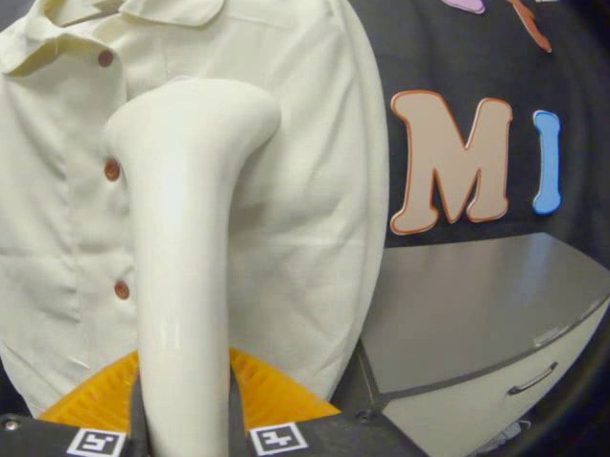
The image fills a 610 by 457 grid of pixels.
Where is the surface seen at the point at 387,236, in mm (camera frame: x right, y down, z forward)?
(167, 17, 610)

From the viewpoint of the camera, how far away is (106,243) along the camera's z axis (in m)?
0.194

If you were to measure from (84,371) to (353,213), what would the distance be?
28.2 centimetres

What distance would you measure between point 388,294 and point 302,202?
216mm

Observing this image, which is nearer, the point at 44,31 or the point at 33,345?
the point at 44,31

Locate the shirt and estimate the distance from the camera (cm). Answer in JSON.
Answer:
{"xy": [49, 228], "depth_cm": 18.9}

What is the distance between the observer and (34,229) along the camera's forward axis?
0.186 metres

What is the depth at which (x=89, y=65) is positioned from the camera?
0.542 feet

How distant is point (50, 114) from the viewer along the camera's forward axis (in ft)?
0.559

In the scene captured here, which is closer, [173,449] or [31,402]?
[173,449]

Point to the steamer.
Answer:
[183, 247]

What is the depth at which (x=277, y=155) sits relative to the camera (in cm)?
19.1

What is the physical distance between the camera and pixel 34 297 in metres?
0.195

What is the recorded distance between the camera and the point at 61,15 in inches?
6.17

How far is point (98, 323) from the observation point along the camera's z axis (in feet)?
0.663

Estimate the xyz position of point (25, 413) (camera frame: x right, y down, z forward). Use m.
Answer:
(-0.456, 0.418, 0.303)

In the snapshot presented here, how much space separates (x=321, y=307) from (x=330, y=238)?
0.180ft

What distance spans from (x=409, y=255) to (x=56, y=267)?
1.493 feet

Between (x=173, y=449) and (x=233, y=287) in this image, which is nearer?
(x=173, y=449)
